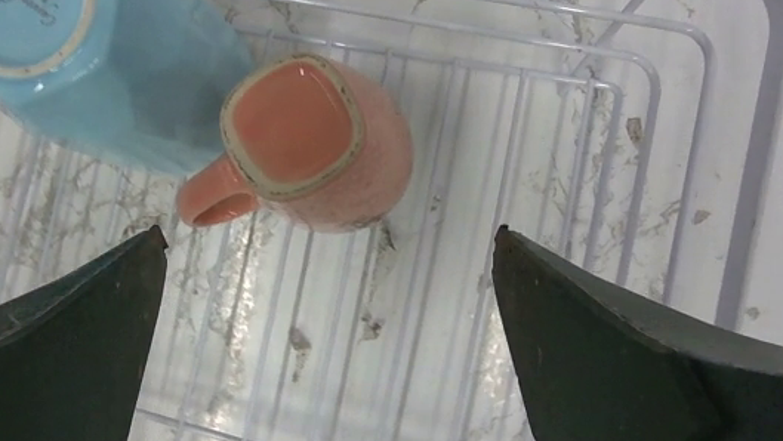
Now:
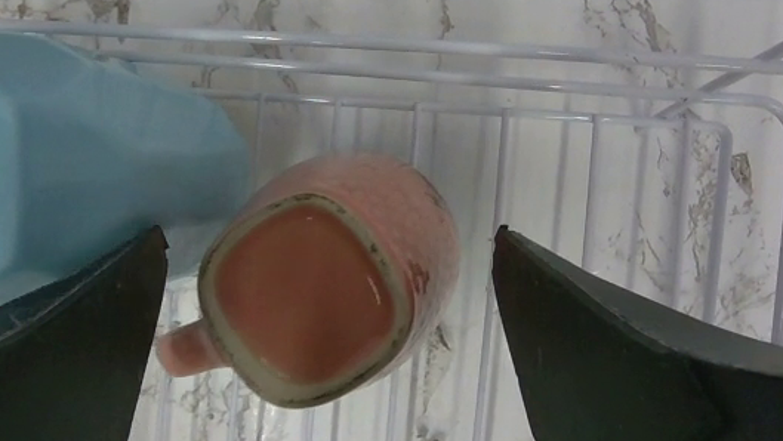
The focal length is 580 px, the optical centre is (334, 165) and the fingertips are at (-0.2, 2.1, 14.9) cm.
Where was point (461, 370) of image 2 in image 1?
[402, 270]
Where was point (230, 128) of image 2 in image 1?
[243, 46]
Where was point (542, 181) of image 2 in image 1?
[482, 122]
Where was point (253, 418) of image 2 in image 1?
[231, 296]
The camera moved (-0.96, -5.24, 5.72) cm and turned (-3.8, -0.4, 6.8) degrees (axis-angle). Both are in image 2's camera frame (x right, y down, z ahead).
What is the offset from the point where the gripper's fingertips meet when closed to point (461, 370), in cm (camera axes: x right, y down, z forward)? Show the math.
In image 1: (402, 270)
Lens distortion: small
Without the rotation = (402, 270) rotated by (3.8, 0.4, -6.8) degrees = (415, 222)
Shift in y = 222 - 370 = -148 px
Pixels from centre = 222 - 165 = 57 px
Depth = (focal length * move down - pixels from centre * move ahead) / shift = (580 * (-5.24) - 57 * 5.72) / (-148) = (-3039.2 - 326.04) / (-148) = -3365.24 / (-148) = 22.7 cm
Right of the camera = (x - centre x) * depth / focal length = (461 - 334) * 22.7 / 580 = 5.0 cm
Down from the camera = (y - centre y) * depth / focal length = (370 - 165) * 22.7 / 580 = 8.0 cm
Offset = (right, down, depth) - fingertips = (5.0, 8.0, 22.7) - (-0.2, 2.1, 14.9) = (5.2, 5.9, 7.8) cm
If I closed now, would that point be between the fingertips? no
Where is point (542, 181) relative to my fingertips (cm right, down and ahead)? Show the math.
In image 1: (482, 122)
Lens distortion: small
Without the rotation = (482, 122) rotated by (3.8, 0.4, -6.8) degrees = (479, 65)
Shift in y = 65 - 181 = -116 px
Pixels from centre = 65 - 165 = -100 px
Depth = (focal length * move down - pixels from centre * move ahead) / shift = (580 * (-5.24) - (-100) * 5.72) / (-116) = (-3039.2 - (-572)) / (-116) = -2467.2 / (-116) = 21.3 cm
Right of the camera = (x - centre x) * depth / focal length = (542 - 334) * 21.3 / 580 = 7.6 cm
Down from the camera = (y - centre y) * depth / focal length = (181 - 165) * 21.3 / 580 = 0.6 cm
Offset = (right, down, depth) - fingertips = (7.6, 0.6, 21.3) - (-0.2, 2.1, 14.9) = (7.8, -1.5, 6.4) cm
If I closed now, would that point be between the fingertips? no
